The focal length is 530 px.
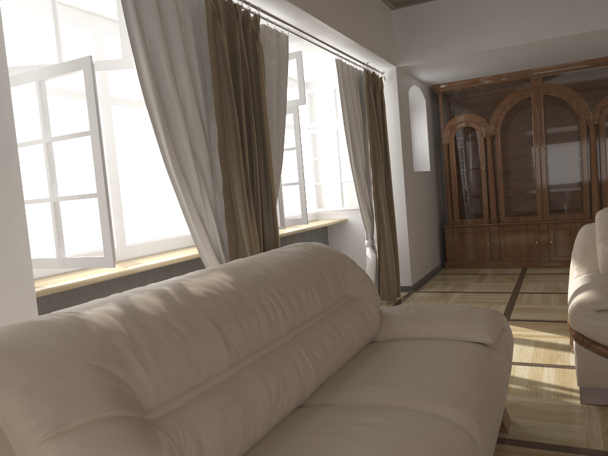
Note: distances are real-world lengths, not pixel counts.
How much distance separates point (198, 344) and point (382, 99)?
13.8ft

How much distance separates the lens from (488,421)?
165cm

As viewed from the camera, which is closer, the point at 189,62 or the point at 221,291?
the point at 221,291

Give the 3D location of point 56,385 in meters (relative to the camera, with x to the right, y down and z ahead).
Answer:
(-0.49, 0.31, 1.05)

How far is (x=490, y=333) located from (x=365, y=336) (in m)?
0.52

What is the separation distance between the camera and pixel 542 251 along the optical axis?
6.15m

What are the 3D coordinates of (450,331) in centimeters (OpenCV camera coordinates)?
(62, 44, 224)

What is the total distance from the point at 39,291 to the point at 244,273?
1105mm

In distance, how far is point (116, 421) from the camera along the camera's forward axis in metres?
1.07

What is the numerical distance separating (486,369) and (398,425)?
62 centimetres

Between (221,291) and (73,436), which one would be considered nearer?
(73,436)

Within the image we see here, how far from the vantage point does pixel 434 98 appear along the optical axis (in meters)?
6.88

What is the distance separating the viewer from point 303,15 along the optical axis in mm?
3496

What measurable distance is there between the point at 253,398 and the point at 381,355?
0.79 metres

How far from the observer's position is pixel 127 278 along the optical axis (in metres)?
3.15

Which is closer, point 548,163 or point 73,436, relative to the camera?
point 73,436

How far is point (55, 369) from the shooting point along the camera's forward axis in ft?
3.53

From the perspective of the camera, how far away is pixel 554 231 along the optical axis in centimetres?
609

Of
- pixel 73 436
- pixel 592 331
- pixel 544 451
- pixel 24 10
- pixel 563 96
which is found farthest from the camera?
pixel 563 96

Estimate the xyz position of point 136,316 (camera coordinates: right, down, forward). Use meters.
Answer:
(-0.43, 0.23, 1.34)

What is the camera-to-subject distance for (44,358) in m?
1.09

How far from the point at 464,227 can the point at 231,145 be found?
177 inches

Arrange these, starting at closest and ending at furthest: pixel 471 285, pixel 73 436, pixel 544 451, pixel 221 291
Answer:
pixel 73 436 < pixel 221 291 < pixel 544 451 < pixel 471 285
